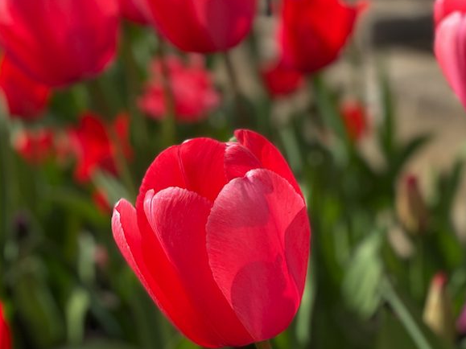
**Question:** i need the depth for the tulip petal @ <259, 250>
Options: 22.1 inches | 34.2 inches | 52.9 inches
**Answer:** 22.1 inches

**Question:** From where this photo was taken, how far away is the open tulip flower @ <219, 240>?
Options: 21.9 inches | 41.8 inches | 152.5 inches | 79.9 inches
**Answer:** 21.9 inches

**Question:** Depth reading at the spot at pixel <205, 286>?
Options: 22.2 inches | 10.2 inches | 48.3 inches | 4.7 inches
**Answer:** 22.2 inches

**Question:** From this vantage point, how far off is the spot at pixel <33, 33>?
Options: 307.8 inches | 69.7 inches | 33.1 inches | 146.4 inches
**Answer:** 33.1 inches

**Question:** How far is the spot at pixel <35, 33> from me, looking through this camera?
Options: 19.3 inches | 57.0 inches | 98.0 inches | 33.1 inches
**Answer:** 33.1 inches

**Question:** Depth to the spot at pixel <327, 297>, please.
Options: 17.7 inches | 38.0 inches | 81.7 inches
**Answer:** 38.0 inches

